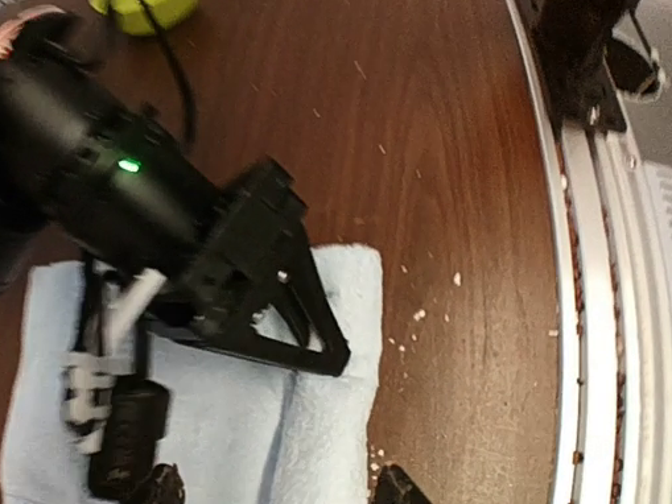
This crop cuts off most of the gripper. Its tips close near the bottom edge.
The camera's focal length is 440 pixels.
Estimate how much forward motion is left before the fingertips draw level with the towel @ (264,440). Answer in cm. Just the number.
Answer: 10.7
Work out how far left or right the towel @ (264,440) is from the claw. Answer in cm.
Answer: 0.6 left
